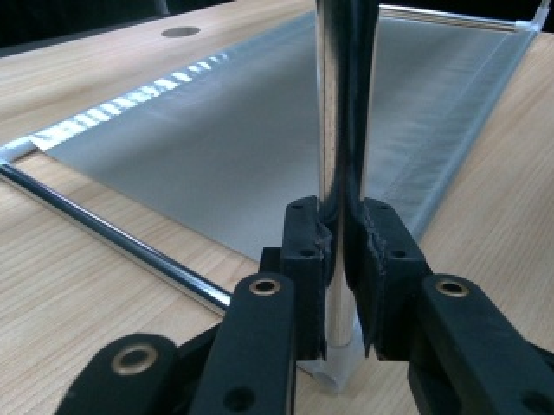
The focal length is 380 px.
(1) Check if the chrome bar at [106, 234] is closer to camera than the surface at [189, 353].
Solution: no
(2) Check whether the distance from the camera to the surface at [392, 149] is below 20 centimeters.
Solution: no
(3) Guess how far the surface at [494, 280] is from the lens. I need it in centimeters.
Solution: 16.0 centimeters
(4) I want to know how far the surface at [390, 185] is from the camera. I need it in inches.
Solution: 8.5 inches
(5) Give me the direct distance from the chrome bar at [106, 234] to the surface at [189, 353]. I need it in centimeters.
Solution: 15.2 centimeters
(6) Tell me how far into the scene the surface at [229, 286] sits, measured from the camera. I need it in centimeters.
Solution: 16.9 centimeters
